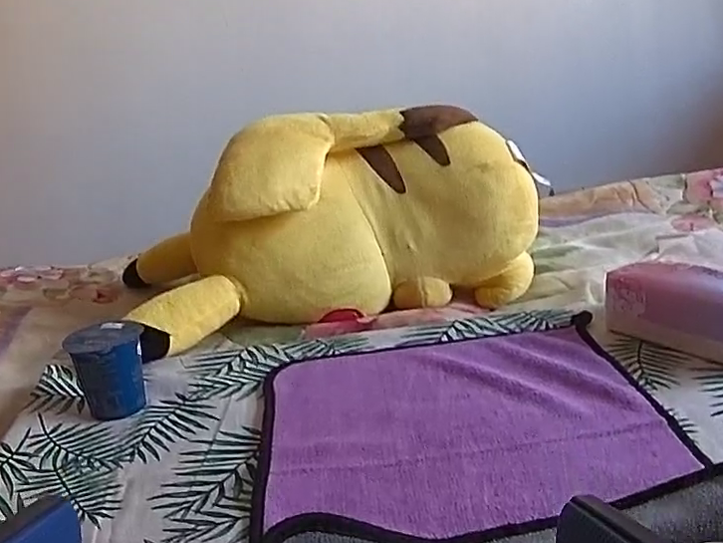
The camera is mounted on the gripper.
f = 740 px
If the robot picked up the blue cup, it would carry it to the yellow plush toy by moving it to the right in the frame.
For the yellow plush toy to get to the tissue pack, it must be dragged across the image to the right.
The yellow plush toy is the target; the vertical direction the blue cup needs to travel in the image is up.
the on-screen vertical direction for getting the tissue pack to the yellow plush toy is up
